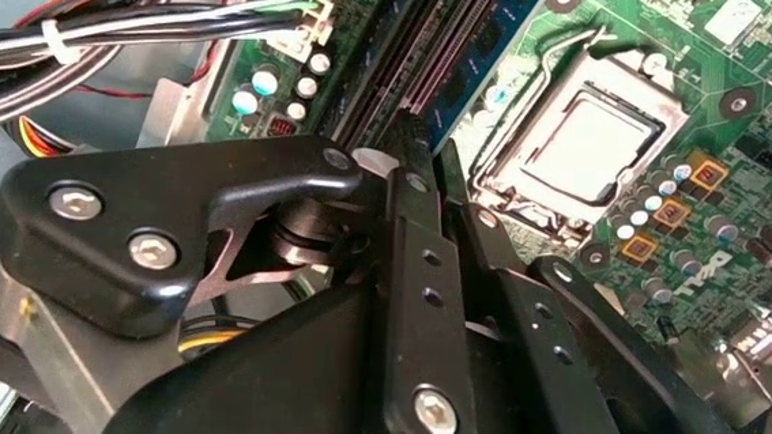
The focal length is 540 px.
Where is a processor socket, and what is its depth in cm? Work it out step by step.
Location: (586, 138)
Edge pixels: (515, 218), (652, 62)
Span in pixels = √((652 − 515)² + (218 − 62)²) = 208 px
True span ≈ 7.0 cm
Distance from the camera = focal length × true span ÷ span in pixels = 540 × 7.0 ÷ 208 = 18.2 cm
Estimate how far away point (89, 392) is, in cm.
6.4
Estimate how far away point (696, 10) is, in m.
0.166
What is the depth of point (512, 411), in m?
0.081
